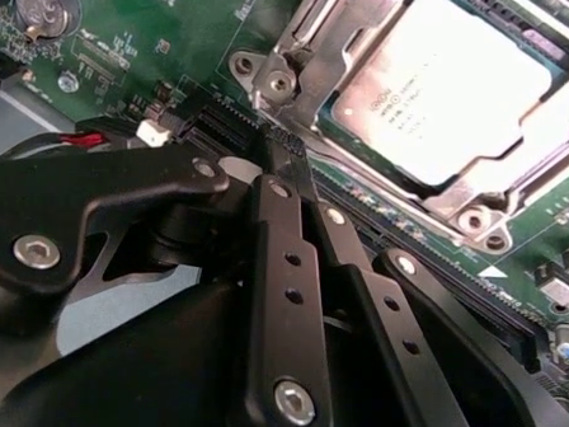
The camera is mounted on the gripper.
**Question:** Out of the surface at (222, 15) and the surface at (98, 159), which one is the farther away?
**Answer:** The surface at (222, 15).

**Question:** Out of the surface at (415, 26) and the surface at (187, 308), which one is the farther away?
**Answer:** The surface at (415, 26).

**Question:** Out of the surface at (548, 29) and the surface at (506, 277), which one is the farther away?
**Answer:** The surface at (506, 277).

